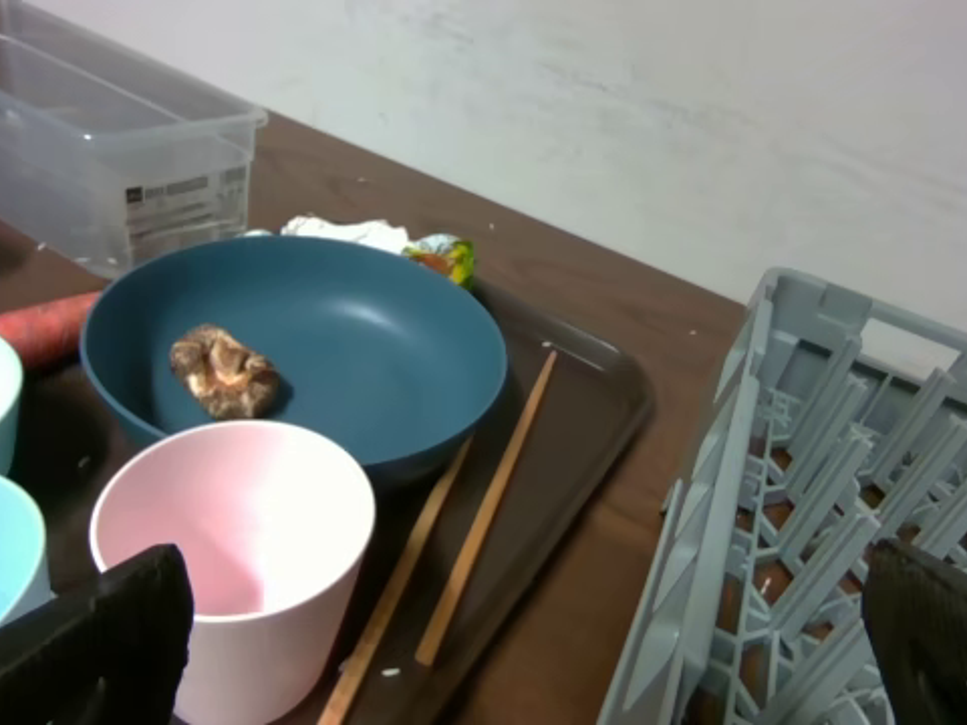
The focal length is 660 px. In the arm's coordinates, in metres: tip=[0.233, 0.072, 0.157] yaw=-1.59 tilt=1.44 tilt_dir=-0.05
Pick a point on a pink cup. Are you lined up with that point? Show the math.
Pink cup: pixel (238, 544)
Going straight down, the gripper lands: below the image
Offset right in the image: about -0.083 m
Offset up in the image: about 0.102 m
Image right, in the arm's axes = (cos(yaw), sin(yaw)) = (cos(-1.59), sin(-1.59)) = (-0.019, -1.000)
Image up, in the arm's axes = (-sin(yaw), cos(yaw)) = (1.000, -0.019)
Move = offset right * image right + offset up * image up = -0.083 * (-0.019, -1.000) + 0.102 * (1.000, -0.019) = (0.104, 0.081) m
New position = tip + move = (0.233, 0.072) + (0.104, 0.081) = (0.337, 0.153) m
Length of the move = sqrt(0.104^2 + 0.081^2) = 0.132 m
Lined up (within 0.02 m)? 0.132 >= 0.02, so no
